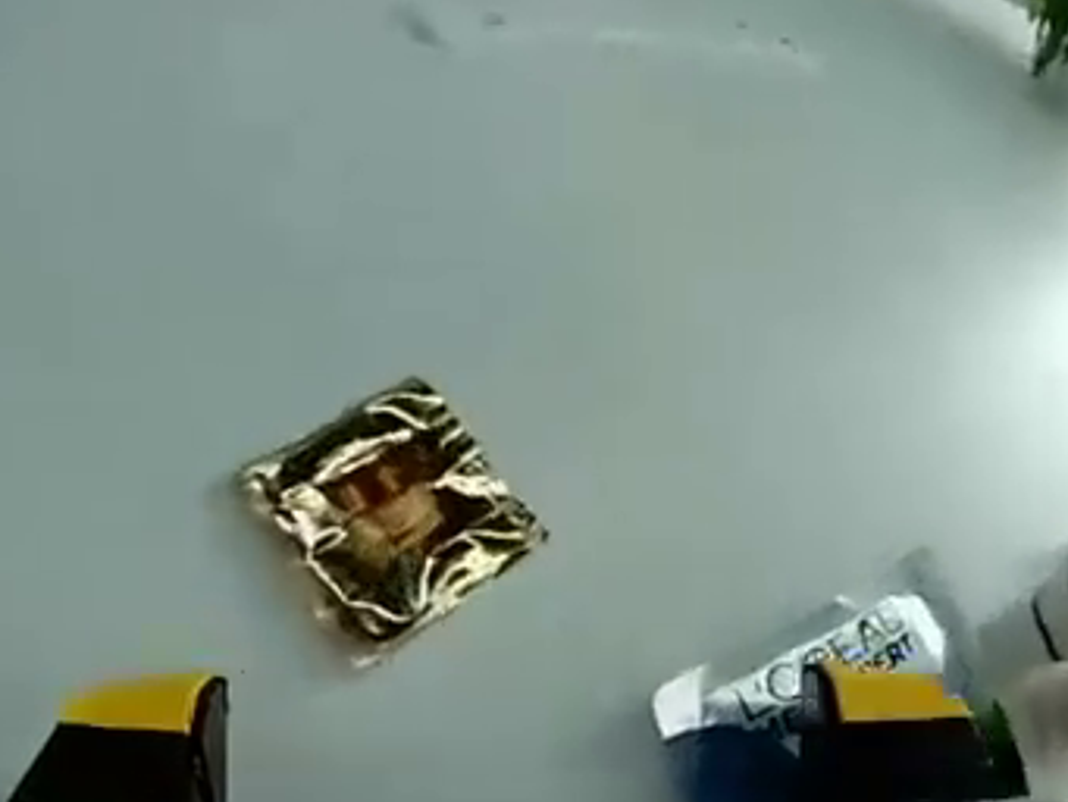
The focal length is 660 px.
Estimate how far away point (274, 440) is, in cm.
17.9
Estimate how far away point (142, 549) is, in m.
0.153
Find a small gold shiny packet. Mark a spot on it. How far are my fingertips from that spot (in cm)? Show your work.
Where the fingertips would meet: at (492, 626), depth ~ 12.4 cm
Small gold shiny packet: at (399, 515), depth ~ 17.1 cm
Ahead = object depth - fingertip depth = 17.1 - 12.4 = 4.7 cm
Right of the fingertips ~ -2.5 cm
Down from the fingertips ~ -1.2 cm
Distance = sqrt(ahead**2 + right**2 + down**2) = sqrt(4.7**2 + (-2.5)**2 + (-1.2)**2) = 5.5 cm
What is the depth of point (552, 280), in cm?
23.1
